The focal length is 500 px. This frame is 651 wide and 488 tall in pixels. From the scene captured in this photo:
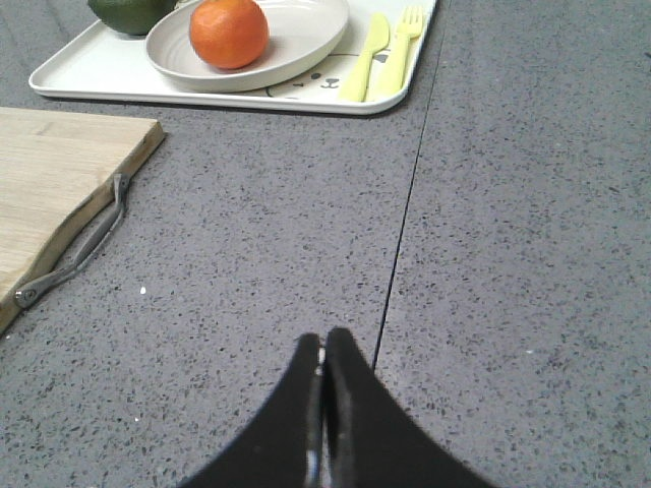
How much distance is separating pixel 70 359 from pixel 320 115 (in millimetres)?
258

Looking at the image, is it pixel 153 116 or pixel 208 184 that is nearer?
pixel 208 184

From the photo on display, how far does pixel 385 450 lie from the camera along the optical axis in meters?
0.068

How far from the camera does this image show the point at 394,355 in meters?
0.258

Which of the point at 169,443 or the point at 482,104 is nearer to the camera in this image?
the point at 169,443

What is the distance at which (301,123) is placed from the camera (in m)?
0.414

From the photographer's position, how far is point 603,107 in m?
0.377

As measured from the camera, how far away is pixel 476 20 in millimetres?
498

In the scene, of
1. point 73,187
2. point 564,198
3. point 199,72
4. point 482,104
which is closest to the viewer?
point 564,198

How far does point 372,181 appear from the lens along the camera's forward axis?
1.156ft

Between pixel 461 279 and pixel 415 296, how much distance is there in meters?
0.029

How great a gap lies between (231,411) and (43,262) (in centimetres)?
16.6

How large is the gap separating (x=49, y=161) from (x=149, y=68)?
163 mm

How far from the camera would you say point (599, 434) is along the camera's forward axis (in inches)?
8.65

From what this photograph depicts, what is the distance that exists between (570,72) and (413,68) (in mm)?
127

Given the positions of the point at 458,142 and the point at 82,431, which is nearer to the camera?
the point at 82,431

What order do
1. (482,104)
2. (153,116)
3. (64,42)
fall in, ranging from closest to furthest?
(482,104) → (153,116) → (64,42)

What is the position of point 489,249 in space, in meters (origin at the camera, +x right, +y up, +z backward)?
(0.099, -0.010, -0.298)

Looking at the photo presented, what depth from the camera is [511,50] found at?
1.479ft

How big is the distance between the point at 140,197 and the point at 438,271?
0.223 m

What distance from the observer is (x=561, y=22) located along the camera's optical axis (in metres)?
0.473

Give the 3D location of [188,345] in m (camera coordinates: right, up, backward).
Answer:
(-0.074, -0.063, -0.279)

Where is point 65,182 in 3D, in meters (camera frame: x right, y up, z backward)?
(-0.188, 0.036, -0.369)
